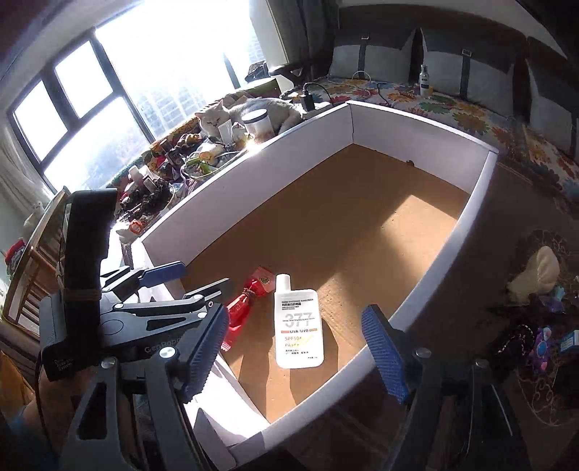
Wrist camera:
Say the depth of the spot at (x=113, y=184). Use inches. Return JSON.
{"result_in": 32.0}
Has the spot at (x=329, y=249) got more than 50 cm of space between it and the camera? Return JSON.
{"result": false}
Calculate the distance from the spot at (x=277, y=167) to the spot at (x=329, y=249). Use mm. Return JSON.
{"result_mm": 171}
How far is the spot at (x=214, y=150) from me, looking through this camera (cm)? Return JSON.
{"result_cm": 59.4}
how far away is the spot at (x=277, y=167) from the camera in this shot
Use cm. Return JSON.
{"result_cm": 36.2}
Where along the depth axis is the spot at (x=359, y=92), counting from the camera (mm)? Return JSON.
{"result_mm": 866}
